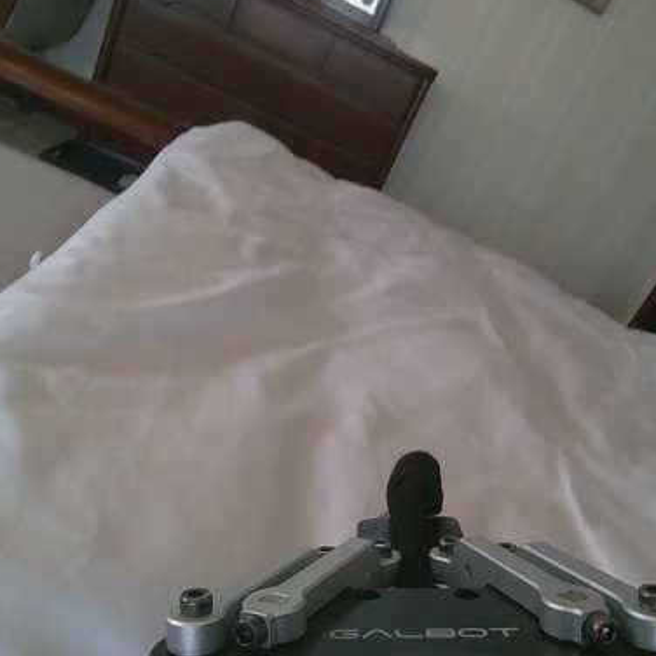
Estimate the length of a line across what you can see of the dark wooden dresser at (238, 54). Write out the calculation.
True size ≈ 111.8 cm
Opposite edges: (116, 4), (410, 124)
Apparent size = √((410 - 116)² + (124 - 4)²) = 318 px
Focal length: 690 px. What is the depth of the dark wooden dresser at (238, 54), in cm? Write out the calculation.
Distance from the camera = focal length · true size / apparent size = 690 · 111.8 / 318 = 242.6 cm
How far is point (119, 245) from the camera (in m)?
0.573
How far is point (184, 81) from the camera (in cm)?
249.4
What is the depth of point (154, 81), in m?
2.486
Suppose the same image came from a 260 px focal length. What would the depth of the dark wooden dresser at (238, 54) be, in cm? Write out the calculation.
Distance from the camera = focal length · true size / apparent size = 260 · 111.8 / 318 = 91.4 cm
